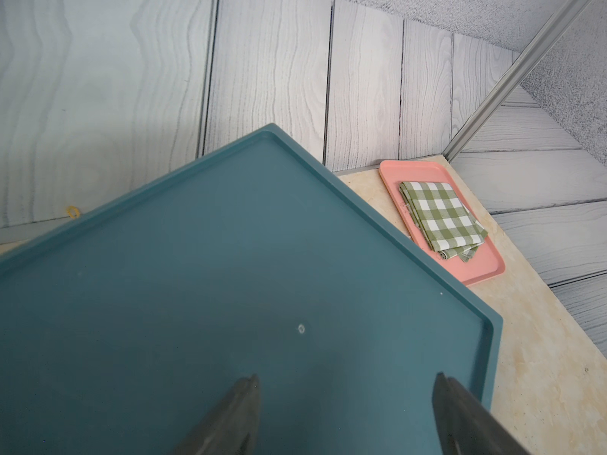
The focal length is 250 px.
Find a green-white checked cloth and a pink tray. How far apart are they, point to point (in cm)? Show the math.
Green-white checked cloth: at (453, 232), depth ~ 53.1 cm
Pink tray: at (486, 266), depth ~ 54.1 cm
Difference in the image plane ~ 9.9 cm
Depth difference = 54.1 - 53.1 = 1.0 cm
Straight-line distance = sqrt(difference in the image plane**2 + depth difference**2) = sqrt(9.9**2 + 1.0**2) = 10.0 cm
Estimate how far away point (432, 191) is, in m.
0.569
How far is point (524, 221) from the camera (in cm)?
65.0
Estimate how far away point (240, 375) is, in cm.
11.2
